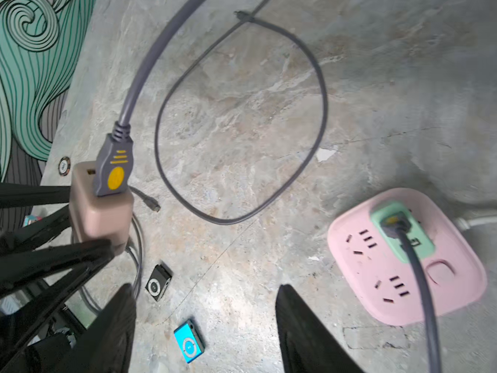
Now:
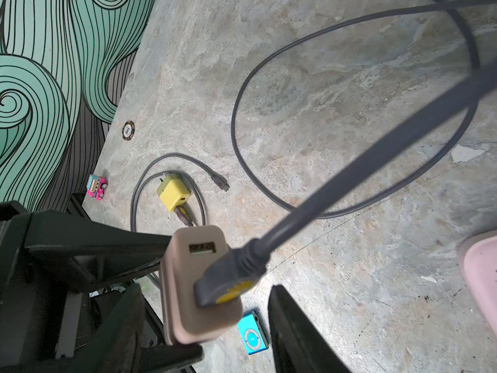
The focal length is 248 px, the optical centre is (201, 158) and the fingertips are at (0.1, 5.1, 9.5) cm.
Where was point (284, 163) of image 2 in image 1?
[203, 179]
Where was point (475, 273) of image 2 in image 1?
[335, 246]
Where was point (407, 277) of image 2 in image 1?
[299, 260]
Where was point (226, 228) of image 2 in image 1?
[161, 246]
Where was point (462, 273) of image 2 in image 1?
[329, 248]
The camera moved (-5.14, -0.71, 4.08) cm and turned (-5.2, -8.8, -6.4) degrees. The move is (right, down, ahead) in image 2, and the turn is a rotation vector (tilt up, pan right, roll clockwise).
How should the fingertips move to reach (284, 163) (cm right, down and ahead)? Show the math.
In image 1: (203, 179)
Lens distortion: small
With the camera's turn undone = (203, 179) rotated by (5.2, 8.8, 6.4) degrees = (240, 159)
Parallax in x = 240 - 284 = -44 px
Pixels from centre = 240 - 201 = 39 px
Depth = (focal length · move right - pixels from centre · move ahead) / parallax = (248 · (-5.14) - 39 · 4.08) / (-44) = (-1274.72 - 159.12) / (-44) = -1433.84 / (-44) = 32.6 cm
Right of the camera = (x - centre x) · depth / focal length = (284 - 201) · 32.6 / 248 = 10.9 cm
Down from the camera = (y - centre y) · depth / focal length = (163 - 158) · 32.6 / 248 = 0.7 cm
Offset = (right, down, depth) - fingertips = (10.9, 0.7, 32.6) - (0.1, 5.1, 9.5) = (10.8, -4.4, 23.1) cm
Is that point where the fingertips would close? no
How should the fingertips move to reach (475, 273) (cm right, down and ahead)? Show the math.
In image 1: (335, 246)
Lens distortion: small
With the camera's turn undone = (335, 246) rotated by (5.2, 8.8, 6.4) degrees = (373, 246)
Parallax in x = 373 - 475 = -102 px
Pixels from centre = 373 - 201 = 172 px
Depth = (focal length · move right - pixels from centre · move ahead) / parallax = (248 · (-5.14) - 172 · 4.08) / (-102) = (-1274.72 - 701.76) / (-102) = -1976.48 / (-102) = 19.4 cm
Right of the camera ≈ 21.4 cm
Down from the camera ≈ 8.5 cm
Offset = (right, down, depth) - fingertips = (21.4, 8.5, 19.4) - (0.1, 5.1, 9.5) = (21.3, 3.4, 9.9) cm
Is that point where the fingertips would close? no
